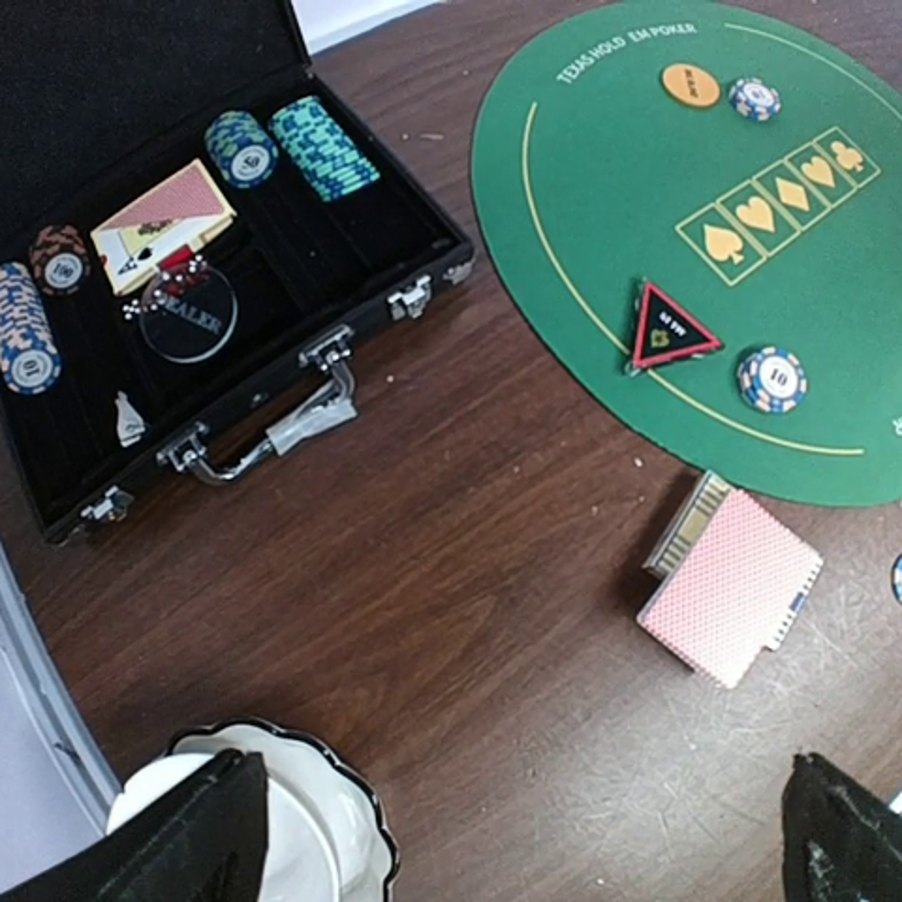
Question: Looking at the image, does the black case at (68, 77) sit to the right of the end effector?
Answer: no

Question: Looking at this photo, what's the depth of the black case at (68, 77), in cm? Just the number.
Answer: 27.6

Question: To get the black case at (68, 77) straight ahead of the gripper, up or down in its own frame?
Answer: up

